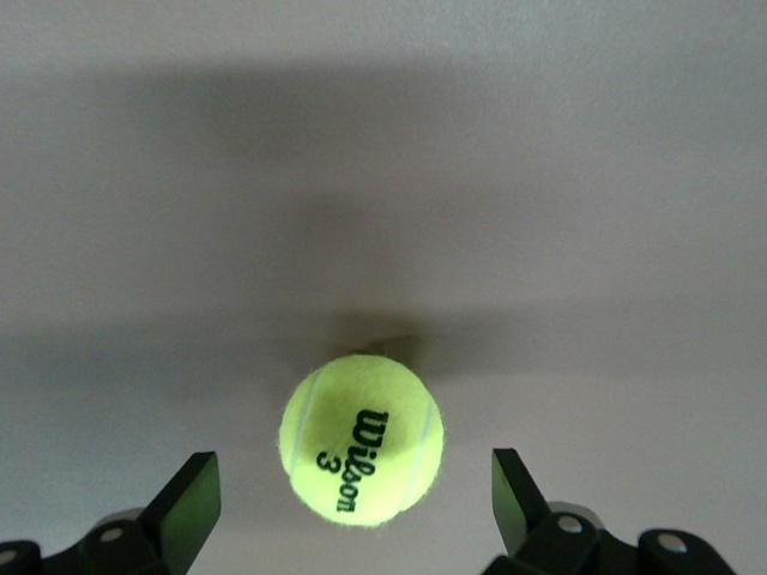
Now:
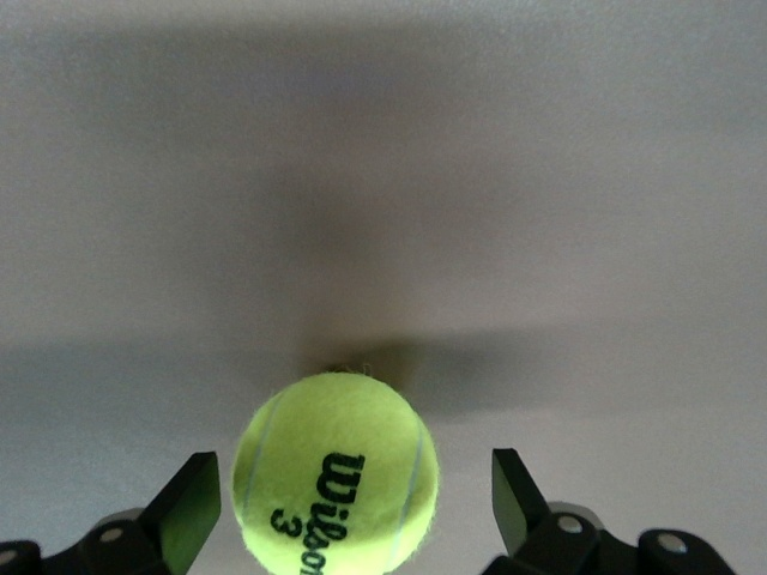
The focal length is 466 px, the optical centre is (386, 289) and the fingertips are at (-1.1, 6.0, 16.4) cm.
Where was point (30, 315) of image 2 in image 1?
[99, 305]
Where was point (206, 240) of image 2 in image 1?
[249, 243]
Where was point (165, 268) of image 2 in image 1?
[214, 266]
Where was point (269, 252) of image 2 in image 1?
[302, 252]
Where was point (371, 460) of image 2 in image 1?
[393, 416]
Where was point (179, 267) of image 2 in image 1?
[226, 265]
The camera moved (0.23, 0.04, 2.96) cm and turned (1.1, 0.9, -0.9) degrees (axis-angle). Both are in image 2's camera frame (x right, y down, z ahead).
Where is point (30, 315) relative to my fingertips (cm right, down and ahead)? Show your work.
Same point in image 1: (99, 305)
Lens distortion: small
With the camera's turn undone = (99, 305) rotated by (-1.1, -0.9, 0.9) degrees = (88, 310)
Disparity in x = 88 − 30 = 58 px
Pixels from centre = 88 − 386 = -298 px
Depth = (focal length × move right − pixels from centre × move ahead) / disparity = (466 × 0.23 − (-298) × 2.96) / 58 = (107.18 − (-882.08)) / 58 = 989.26 / 58 = 17.1 cm
Right of the camera ≈ -13.3 cm
Down from the camera ≈ 1.0 cm
Offset = (right, down, depth) − fingertips = (-13.3, 1.0, 17.1) − (-1.1, 6.0, 16.4) = (-12.2, -5.0, 0.7) cm
Would the fingertips close on that exact spot? no
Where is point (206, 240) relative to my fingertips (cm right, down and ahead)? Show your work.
Same point in image 1: (249, 243)
Lens distortion: small
With the camera's turn undone = (249, 243) rotated by (-1.1, -0.9, 0.9) degrees = (242, 250)
Disparity in x = 242 − 206 = 36 px
Pixels from centre = 242 − 386 = -144 px
Depth = (focal length × move right − pixels from centre × move ahead) / disparity = (466 × 0.23 − (-144) × 2.96) / 36 = (107.18 − (-426.24)) / 36 = 533.42 / 36 = 14.8 cm
Right of the camera = (x − centre x) × depth / focal length = (206 − 386) × 14.8 / 466 = -5.7 cm
Down from the camera = (y − centre y) × depth / focal length = (240 − 289) × 14.8 / 466 = -1.6 cm
Offset = (right, down, depth) − fingertips = (-5.7, -1.6, 14.8) − (-1.1, 6.0, 16.4) = (-4.6, -7.6, -1.6) cm
Would the fingertips close on that exact spot? no
